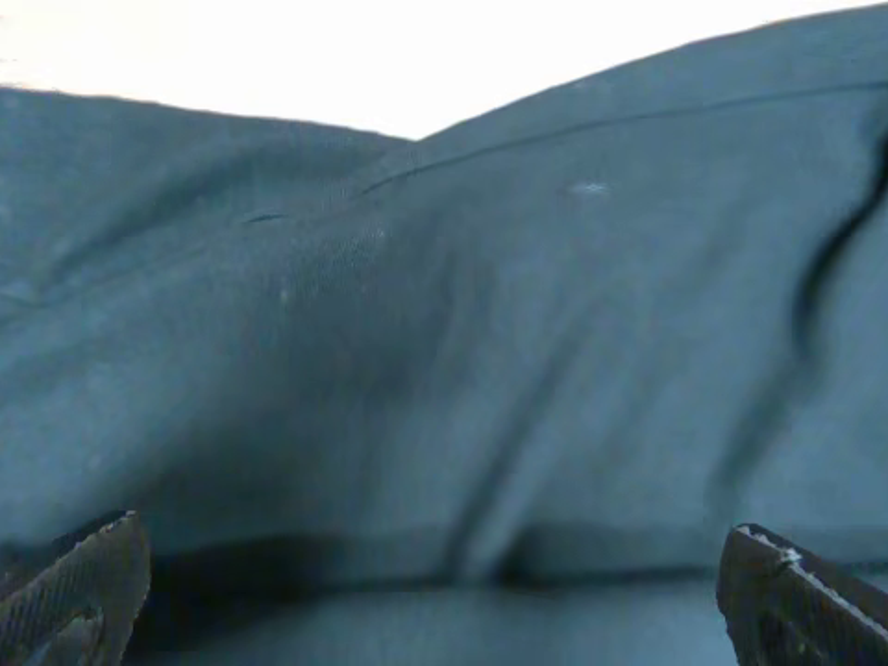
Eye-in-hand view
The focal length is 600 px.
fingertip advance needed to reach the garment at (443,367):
3 inches.
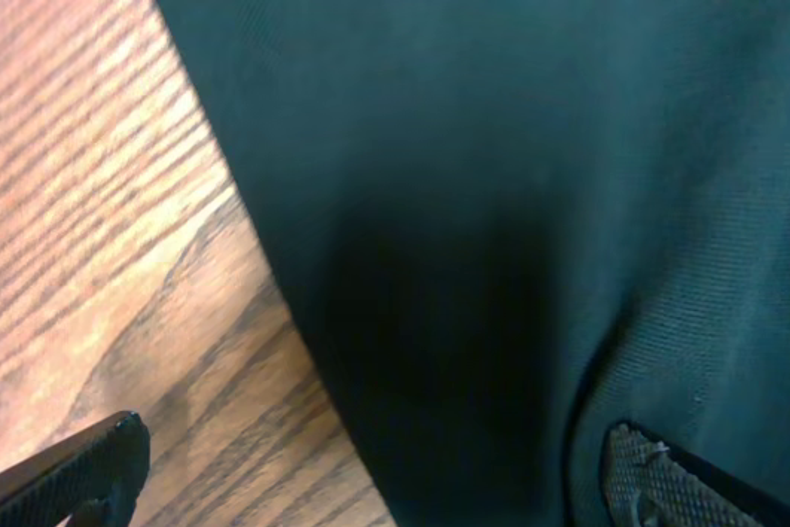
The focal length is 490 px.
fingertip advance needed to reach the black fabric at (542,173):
1 inch.
